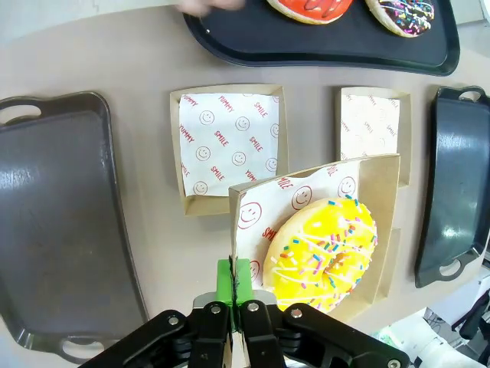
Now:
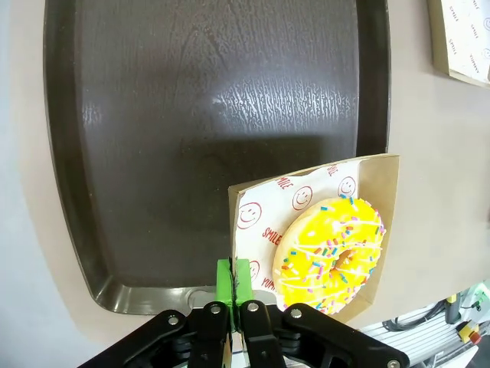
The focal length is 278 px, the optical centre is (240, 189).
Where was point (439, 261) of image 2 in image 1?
hidden
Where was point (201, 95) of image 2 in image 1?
[32, 244]
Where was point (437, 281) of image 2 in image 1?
hidden
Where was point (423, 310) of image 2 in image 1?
hidden
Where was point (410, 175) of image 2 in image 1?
[186, 282]
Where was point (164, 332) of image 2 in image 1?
on the gripper
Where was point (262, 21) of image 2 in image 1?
[51, 198]
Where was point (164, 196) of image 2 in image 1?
[31, 294]
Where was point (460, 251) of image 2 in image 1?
hidden
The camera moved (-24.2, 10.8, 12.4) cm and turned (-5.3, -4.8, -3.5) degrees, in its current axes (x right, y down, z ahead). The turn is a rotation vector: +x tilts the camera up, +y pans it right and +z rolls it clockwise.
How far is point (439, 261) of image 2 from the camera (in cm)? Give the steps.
In image 1: hidden, so can't triangulate
Estimated depth ≈ 32.4 cm
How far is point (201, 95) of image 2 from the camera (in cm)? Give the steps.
In image 1: (32, 244)
Lens distortion: too large to triangulate
Estimated depth ≈ 21.8 cm
